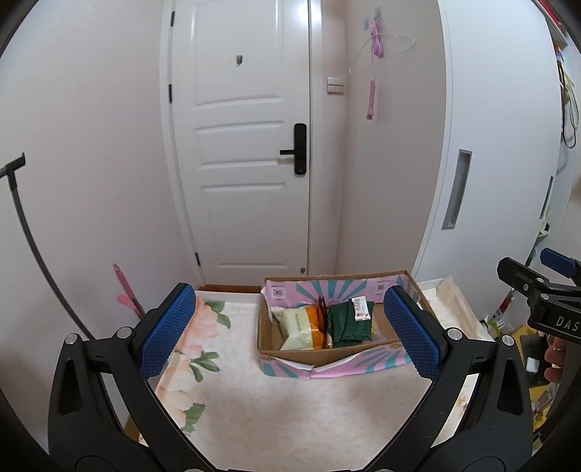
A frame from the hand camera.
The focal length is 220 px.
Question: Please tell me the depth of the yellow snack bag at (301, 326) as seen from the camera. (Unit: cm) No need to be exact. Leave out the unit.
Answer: 38

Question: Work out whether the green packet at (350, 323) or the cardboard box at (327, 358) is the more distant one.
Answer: green packet

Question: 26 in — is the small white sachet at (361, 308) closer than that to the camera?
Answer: Yep

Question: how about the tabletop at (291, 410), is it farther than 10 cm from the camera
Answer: Yep

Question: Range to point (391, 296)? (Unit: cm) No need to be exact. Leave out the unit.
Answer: 10

